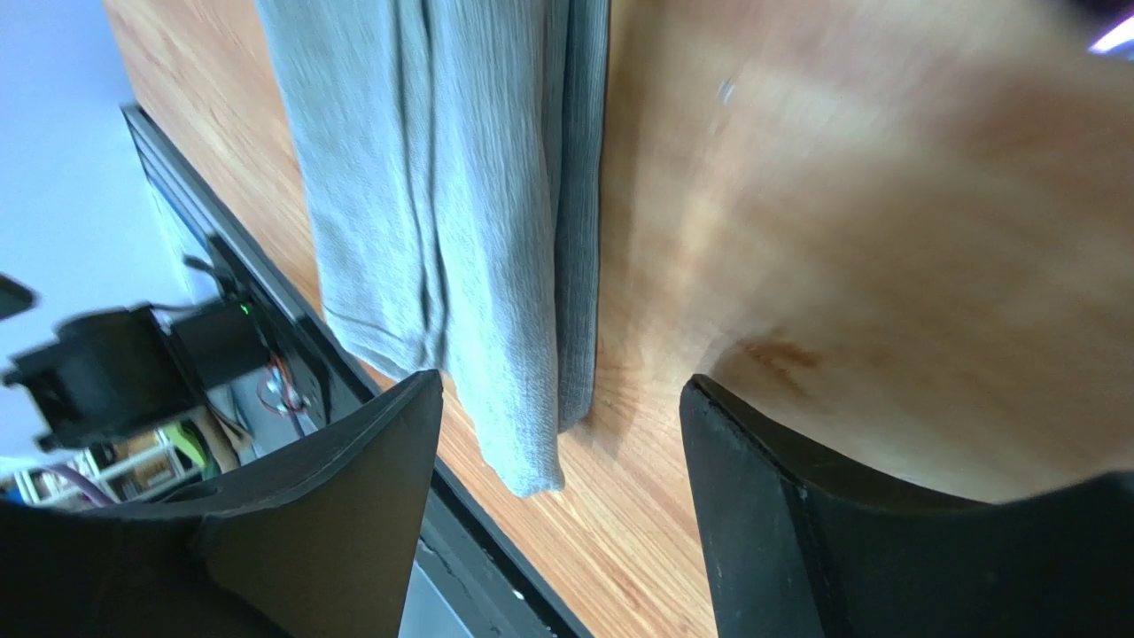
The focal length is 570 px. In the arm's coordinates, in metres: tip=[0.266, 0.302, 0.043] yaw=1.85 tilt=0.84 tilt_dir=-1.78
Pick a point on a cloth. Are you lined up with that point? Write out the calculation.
Cloth: at (482, 280)
Spot straight below the gripper: (630, 339)
Gap right in the picture ≈ -0.036 m
Gap up in the picture ≈ 0.016 m
Picture right, in the arm's axes = (cos(yaw), sin(yaw)) = (cos(1.85), sin(1.85)) = (-0.276, 0.961)
Picture up, in the arm's axes = (-sin(yaw), cos(yaw)) = (-0.961, -0.276)
Move = gap right × picture right + gap up × picture up = -0.036 × (-0.276, 0.961) + 0.016 × (-0.961, -0.276) = (-0.005, -0.039) m
Goal = tip + move = (0.266, 0.302) + (-0.005, -0.039) = (0.261, 0.263) m
Distance to move = √((-0.005)² + (-0.039)²) = 0.039 m
Lined up (within 0.02 m)? 0.039 ≥ 0.02, so no
